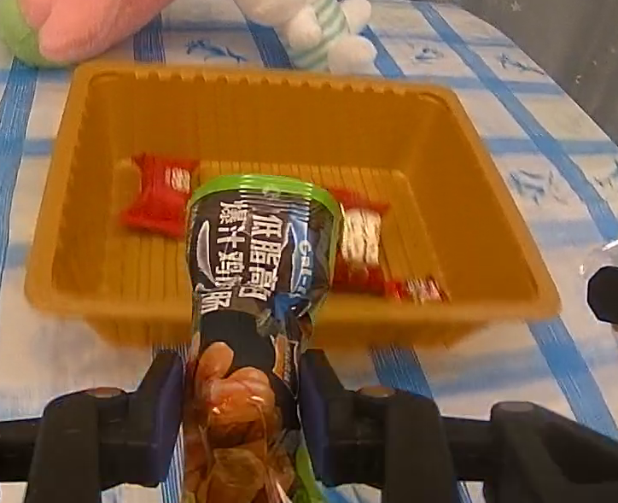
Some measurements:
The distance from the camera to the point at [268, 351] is 151 millimetres.
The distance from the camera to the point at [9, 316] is 331 millimetres.
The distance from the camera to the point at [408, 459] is 84 millimetres.
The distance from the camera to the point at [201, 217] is 179 millimetres.
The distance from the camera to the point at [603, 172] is 554 millimetres.
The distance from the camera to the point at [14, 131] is 449 millimetres.
